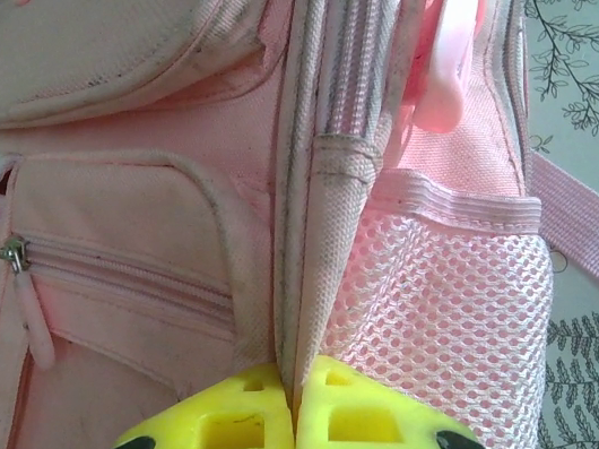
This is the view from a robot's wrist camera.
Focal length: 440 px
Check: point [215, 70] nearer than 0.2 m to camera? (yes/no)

yes

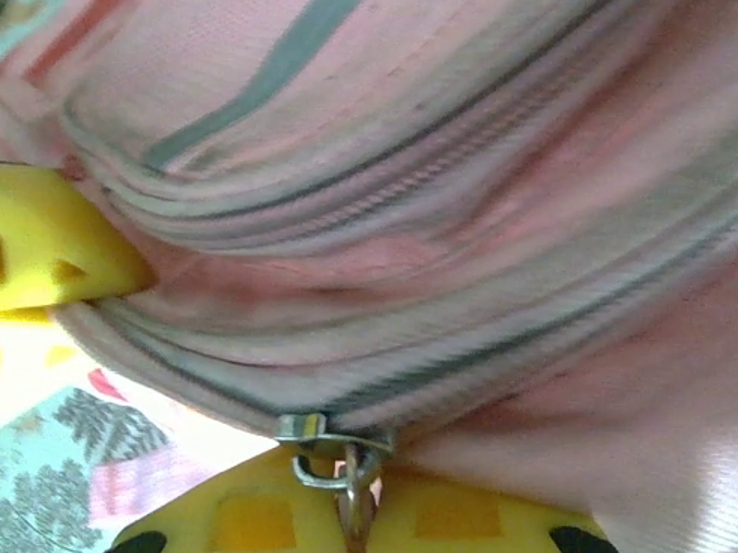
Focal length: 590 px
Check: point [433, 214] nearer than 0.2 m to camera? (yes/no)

yes

